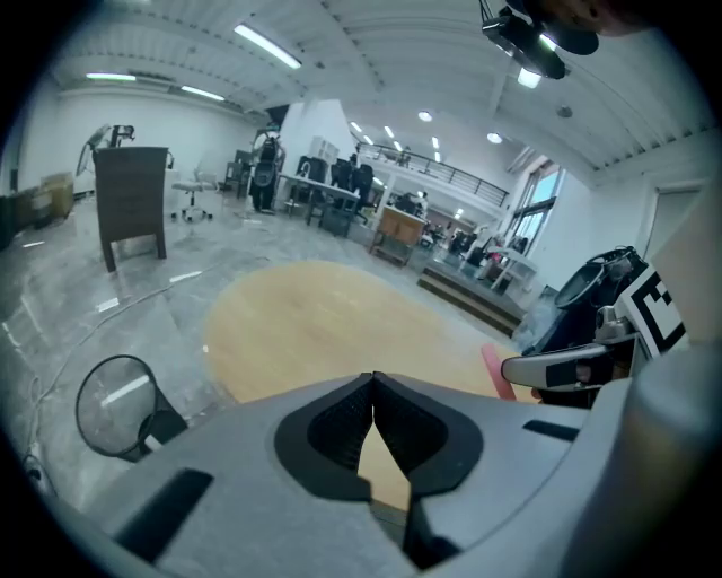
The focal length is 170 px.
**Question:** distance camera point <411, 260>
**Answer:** 2.75 m

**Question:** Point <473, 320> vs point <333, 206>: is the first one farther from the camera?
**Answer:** no

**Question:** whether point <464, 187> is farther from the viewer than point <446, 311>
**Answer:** yes

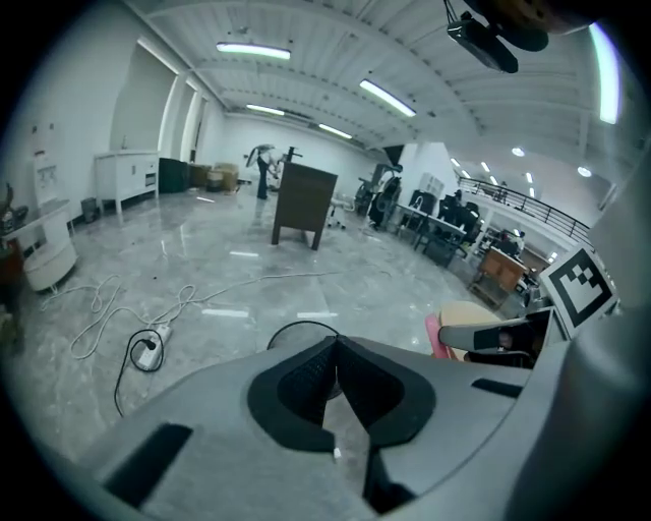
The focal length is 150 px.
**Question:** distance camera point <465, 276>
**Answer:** 2.24 m

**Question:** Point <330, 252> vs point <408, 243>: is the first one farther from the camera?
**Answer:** no

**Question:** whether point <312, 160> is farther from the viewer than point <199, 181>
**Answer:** yes

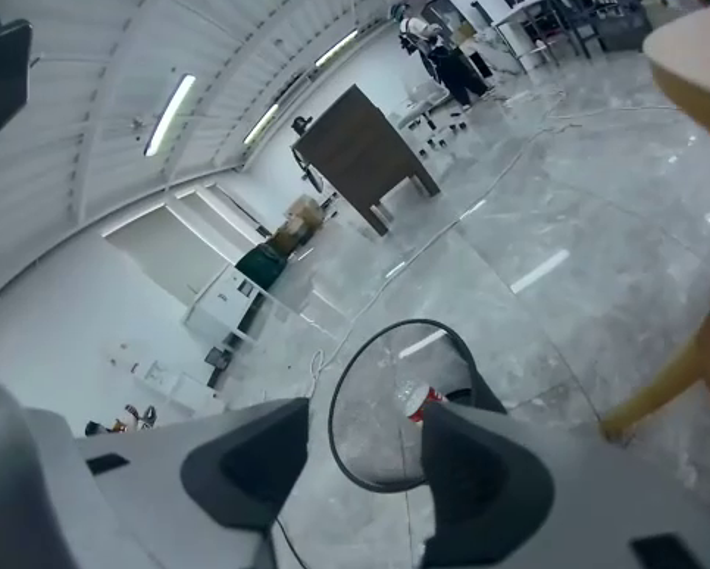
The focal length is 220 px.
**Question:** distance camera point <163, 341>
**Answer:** 2.23 m

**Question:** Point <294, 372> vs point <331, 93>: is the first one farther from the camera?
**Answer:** no

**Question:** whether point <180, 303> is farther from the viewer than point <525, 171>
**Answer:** yes

